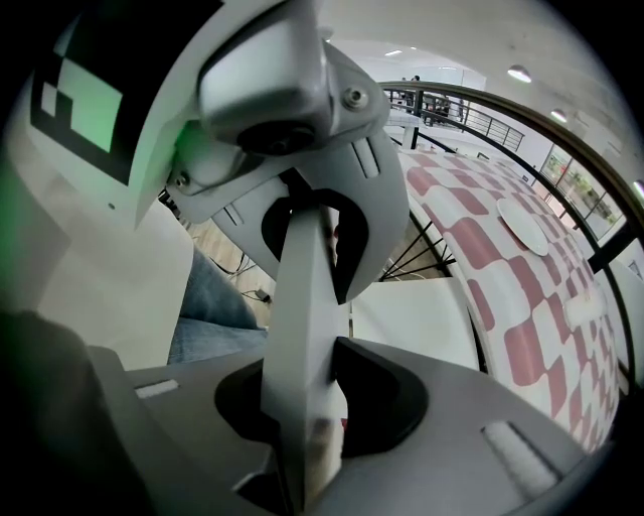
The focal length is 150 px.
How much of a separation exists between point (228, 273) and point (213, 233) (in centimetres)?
65.3

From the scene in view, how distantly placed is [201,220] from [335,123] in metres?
0.10

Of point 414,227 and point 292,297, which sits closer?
point 292,297

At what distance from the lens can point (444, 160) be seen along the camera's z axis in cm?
31.1

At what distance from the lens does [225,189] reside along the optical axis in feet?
0.23

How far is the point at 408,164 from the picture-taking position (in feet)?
1.00

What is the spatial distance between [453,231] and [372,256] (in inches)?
8.68

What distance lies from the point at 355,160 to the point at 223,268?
1386 mm

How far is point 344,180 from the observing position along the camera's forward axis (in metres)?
0.07

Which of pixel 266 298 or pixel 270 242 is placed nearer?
pixel 270 242

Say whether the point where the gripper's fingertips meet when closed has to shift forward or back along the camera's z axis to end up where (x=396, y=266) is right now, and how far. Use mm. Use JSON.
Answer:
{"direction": "forward", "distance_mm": 843}

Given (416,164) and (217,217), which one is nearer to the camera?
(217,217)

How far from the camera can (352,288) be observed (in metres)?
0.11

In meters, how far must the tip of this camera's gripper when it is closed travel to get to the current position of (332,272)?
0.05

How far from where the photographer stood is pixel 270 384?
1.56 inches

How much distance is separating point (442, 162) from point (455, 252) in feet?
0.95

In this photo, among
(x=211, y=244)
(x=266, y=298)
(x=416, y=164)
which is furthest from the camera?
(x=211, y=244)

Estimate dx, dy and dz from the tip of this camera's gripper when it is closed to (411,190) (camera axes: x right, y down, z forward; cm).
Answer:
(21.0, -21.7, 19.5)

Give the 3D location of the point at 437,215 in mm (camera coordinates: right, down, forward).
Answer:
(212, -87, 235)

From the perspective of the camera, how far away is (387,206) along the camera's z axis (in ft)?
0.24

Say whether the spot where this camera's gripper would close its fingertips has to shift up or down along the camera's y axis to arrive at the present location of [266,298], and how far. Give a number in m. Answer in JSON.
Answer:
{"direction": "down", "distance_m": 0.191}

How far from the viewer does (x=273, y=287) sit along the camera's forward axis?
1.02 m

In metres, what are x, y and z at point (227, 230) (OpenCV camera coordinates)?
(-0.064, -0.022, 0.093)

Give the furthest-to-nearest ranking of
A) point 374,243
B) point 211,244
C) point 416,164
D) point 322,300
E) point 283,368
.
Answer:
point 211,244 → point 416,164 → point 374,243 → point 322,300 → point 283,368

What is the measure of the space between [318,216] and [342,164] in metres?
0.03

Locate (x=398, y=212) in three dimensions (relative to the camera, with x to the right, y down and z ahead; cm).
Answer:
(4.2, -2.7, 7.6)

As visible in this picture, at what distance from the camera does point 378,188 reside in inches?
2.71
